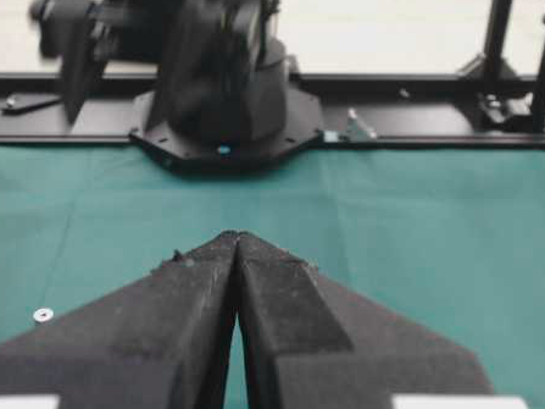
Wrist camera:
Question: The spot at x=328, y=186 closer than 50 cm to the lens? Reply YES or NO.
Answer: NO

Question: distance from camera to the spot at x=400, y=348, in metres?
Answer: approx. 0.067 m

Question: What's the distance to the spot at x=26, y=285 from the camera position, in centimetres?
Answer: approx. 52.4 cm

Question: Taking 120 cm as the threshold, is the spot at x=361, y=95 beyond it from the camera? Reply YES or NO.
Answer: NO

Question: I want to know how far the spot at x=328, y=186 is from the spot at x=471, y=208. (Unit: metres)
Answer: approx. 0.117 m

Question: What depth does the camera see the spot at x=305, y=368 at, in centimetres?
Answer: approx. 6.0 cm

